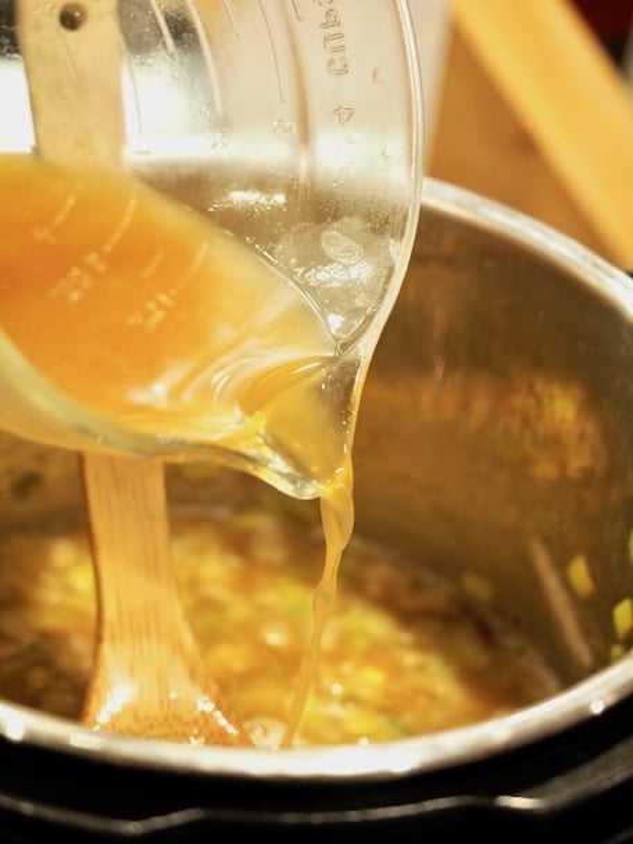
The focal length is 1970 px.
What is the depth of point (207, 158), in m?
0.673
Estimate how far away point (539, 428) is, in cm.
70.5
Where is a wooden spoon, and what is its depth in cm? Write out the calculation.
Pixel: (143, 615)
Edge pixels: (110, 457), (174, 740)
Size in the image = sqrt((174 - 110)**2 + (740 - 457)**2) = 290 px
Physical size ~ 9.5 cm
Depth = focal length * physical size / size in the image = 1970 * 9.5 / 290 = 64.5 cm
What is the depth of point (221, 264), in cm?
65.8
